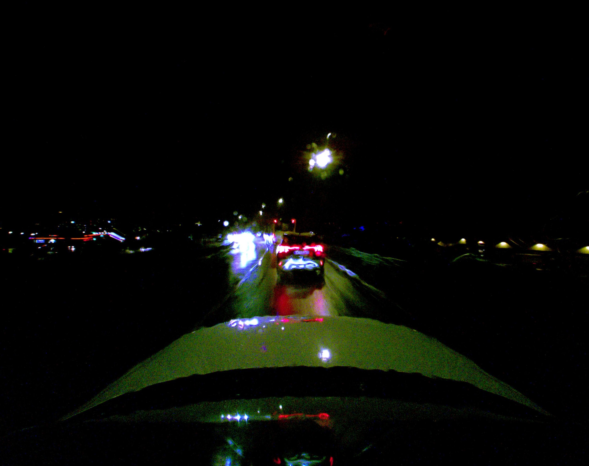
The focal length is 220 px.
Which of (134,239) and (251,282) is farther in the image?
(134,239)

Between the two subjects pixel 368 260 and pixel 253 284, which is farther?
pixel 368 260

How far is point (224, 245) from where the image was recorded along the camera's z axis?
942 inches

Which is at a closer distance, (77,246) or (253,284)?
(253,284)

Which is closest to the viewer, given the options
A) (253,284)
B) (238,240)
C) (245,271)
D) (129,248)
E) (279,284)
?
(253,284)

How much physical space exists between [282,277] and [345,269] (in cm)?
298

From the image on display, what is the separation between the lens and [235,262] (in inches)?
465

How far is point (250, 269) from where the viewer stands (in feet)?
29.7

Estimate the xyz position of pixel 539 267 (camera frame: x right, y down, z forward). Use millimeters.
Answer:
(5544, 818, 5074)

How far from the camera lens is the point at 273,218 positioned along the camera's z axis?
886 inches

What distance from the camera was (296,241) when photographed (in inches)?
284

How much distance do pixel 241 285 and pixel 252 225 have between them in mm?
70683

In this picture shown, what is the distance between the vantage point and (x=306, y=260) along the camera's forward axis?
712 cm

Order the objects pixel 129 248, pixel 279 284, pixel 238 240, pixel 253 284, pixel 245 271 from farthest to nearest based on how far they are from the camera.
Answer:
pixel 238 240, pixel 129 248, pixel 245 271, pixel 279 284, pixel 253 284

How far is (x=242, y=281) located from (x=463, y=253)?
733 centimetres

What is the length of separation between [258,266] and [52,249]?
762 cm

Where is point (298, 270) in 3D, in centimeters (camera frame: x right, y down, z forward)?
(0, 124, 712)

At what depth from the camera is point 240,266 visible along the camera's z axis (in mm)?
10301

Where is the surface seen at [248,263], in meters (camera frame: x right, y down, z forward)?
(-2.54, 1.59, 11.11)

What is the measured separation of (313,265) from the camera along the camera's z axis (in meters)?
7.11

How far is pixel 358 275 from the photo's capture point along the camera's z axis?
7277 mm

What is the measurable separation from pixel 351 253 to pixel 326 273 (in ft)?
9.88

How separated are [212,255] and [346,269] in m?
10.2
